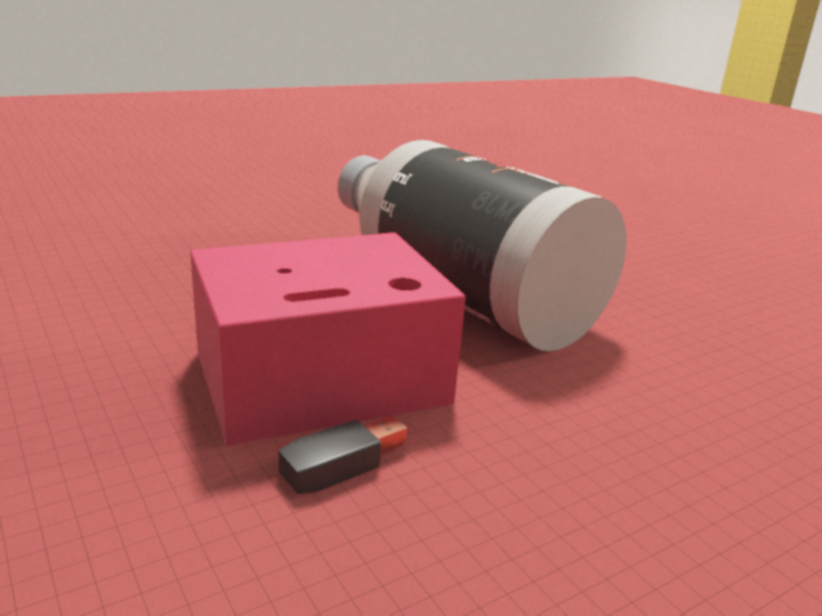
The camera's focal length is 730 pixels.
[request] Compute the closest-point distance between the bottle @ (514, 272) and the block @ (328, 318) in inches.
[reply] 0.7 inches
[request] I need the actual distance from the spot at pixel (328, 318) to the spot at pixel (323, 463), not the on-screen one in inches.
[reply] 1.7 inches
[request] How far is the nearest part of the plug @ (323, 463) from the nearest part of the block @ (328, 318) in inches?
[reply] 0.4 inches
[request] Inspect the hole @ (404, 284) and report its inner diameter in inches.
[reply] 0.5 inches
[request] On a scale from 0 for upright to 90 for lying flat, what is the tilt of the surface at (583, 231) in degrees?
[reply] 0°
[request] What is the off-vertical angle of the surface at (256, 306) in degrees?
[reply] 90°
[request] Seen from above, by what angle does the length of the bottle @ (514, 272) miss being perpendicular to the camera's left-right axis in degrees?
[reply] 40°
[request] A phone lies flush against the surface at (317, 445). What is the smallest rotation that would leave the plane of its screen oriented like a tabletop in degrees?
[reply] 0°
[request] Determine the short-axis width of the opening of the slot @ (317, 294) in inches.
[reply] 0.3 inches
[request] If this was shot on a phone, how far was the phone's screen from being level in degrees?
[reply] 65°
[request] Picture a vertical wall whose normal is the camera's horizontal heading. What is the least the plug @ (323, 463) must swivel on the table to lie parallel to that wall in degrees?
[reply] 36°
